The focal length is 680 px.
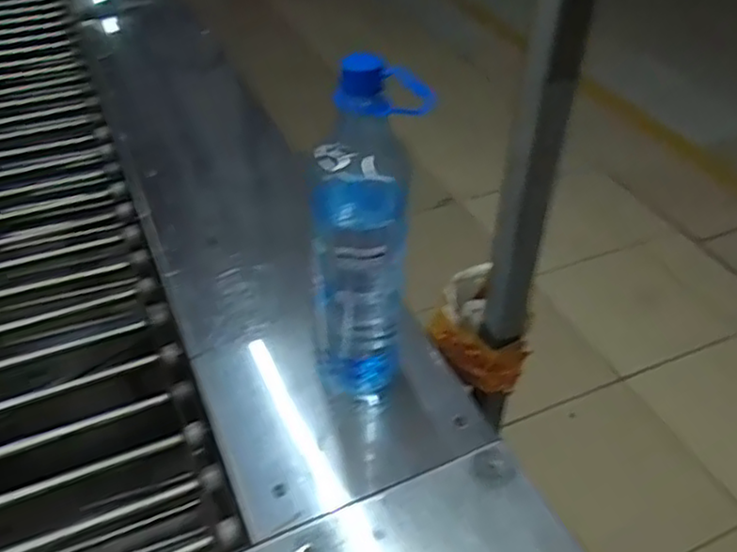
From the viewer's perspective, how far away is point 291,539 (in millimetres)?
531

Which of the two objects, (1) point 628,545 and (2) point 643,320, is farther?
(2) point 643,320

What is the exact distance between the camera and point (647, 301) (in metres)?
1.708

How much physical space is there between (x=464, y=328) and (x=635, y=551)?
107.8cm

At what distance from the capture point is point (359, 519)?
538mm

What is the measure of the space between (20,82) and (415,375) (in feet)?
3.371

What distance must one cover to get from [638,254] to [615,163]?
0.814 m

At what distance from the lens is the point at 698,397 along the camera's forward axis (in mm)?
1616

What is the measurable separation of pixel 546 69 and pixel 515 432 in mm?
1268

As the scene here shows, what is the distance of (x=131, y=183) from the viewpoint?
915 millimetres

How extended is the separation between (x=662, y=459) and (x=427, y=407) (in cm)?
106.3

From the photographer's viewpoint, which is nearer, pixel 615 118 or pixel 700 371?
pixel 700 371

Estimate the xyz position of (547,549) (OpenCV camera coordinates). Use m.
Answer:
(0.139, 0.212, 0.524)

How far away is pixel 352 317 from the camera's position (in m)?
0.599

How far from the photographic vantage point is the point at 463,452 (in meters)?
0.606

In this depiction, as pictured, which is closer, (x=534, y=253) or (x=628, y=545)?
(x=534, y=253)

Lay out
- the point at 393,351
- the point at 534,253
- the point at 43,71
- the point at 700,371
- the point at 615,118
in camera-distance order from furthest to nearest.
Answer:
1. the point at 615,118
2. the point at 700,371
3. the point at 43,71
4. the point at 393,351
5. the point at 534,253

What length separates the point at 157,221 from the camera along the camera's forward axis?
845mm

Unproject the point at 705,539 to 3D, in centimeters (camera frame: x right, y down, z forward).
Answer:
(69.9, 54.7, 140.7)

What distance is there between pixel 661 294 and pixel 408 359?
4.202 feet

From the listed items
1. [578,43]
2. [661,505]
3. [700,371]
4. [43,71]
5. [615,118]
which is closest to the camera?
[578,43]

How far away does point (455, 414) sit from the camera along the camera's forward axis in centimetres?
63.0

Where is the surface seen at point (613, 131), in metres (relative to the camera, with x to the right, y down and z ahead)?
(0.870, -0.513, 2.408)
